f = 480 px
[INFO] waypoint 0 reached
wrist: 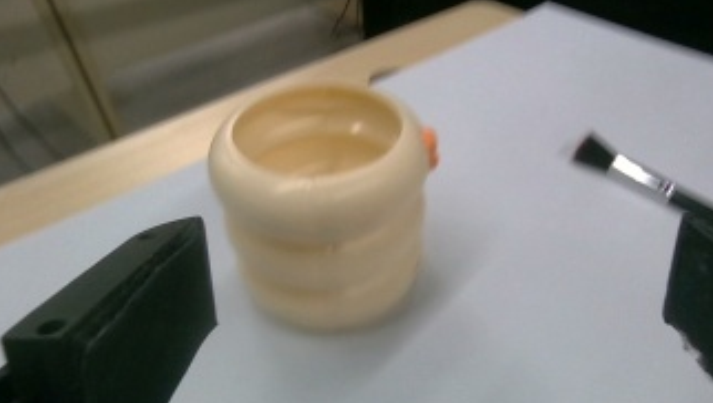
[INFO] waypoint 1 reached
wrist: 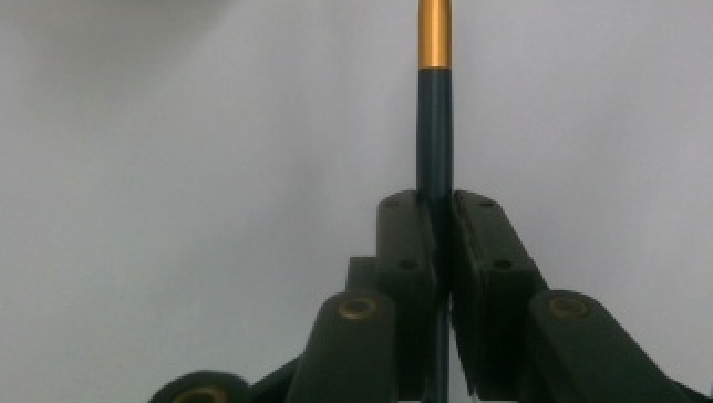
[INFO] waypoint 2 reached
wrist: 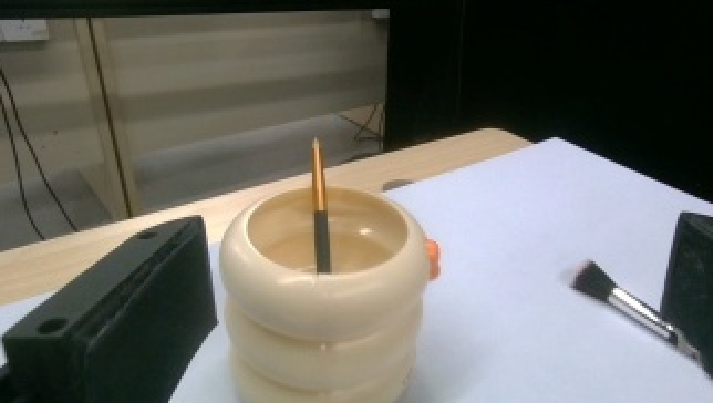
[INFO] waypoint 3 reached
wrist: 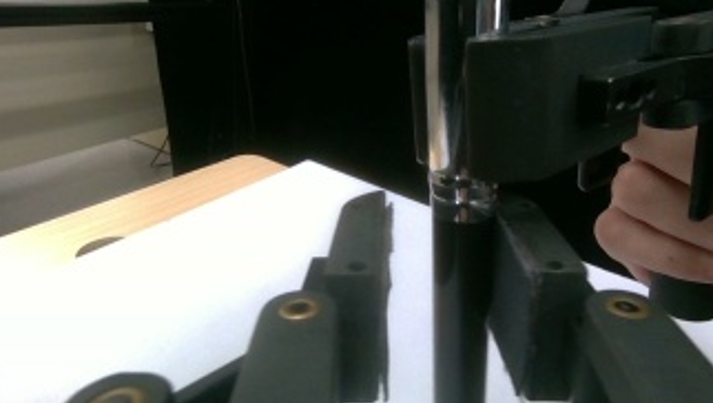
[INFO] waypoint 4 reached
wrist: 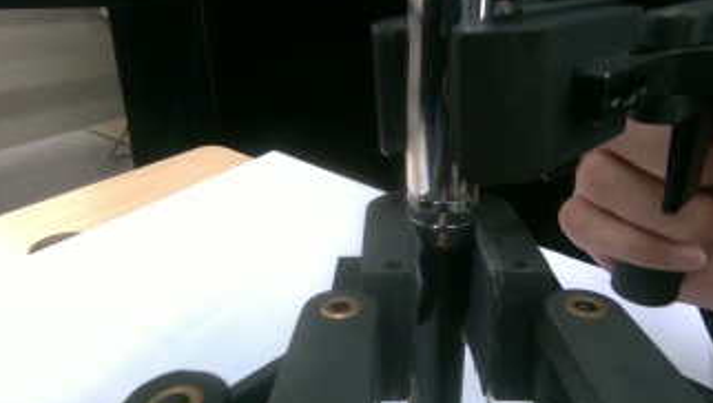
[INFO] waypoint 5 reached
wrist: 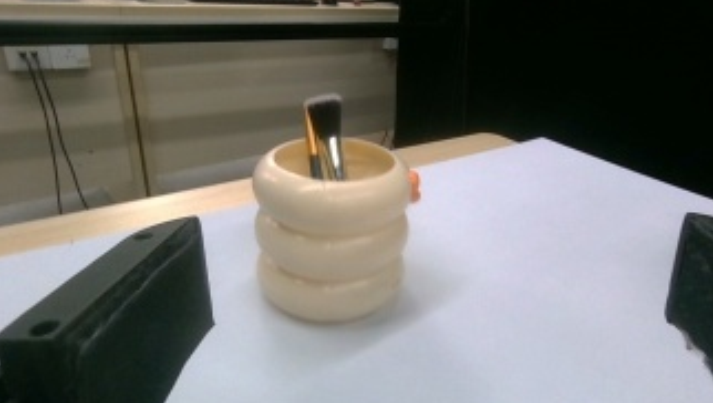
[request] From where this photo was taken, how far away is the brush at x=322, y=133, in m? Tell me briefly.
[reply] Approximately 0.33m.
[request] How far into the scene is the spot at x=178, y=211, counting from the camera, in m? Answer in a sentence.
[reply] The spot at x=178, y=211 sits about 0.48m away.
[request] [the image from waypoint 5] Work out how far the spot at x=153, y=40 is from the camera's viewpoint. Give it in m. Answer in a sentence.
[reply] The depth is 1.01m.
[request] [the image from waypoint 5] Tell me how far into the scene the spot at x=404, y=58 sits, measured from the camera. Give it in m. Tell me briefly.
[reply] About 1.45m from the camera.
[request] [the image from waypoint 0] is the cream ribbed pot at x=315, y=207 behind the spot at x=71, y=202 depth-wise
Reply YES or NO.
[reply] NO
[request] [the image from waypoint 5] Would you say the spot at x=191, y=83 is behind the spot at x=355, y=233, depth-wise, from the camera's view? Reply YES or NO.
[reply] YES
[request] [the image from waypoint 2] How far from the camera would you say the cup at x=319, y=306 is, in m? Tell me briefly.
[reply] About 0.20m.
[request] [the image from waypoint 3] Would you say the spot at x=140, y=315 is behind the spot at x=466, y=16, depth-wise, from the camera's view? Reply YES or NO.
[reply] YES
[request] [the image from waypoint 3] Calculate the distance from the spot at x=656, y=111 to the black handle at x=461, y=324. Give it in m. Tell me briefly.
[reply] Around 0.06m, point to point.
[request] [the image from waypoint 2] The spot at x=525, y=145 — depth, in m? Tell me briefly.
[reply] About 0.64m.
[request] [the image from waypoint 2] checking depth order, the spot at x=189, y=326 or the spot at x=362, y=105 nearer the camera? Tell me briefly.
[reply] Looks like the spot at x=189, y=326.
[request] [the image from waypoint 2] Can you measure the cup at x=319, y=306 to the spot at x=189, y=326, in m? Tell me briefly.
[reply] Estimated: 0.12m.
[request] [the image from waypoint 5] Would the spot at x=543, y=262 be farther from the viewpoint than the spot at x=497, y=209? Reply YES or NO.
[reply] NO
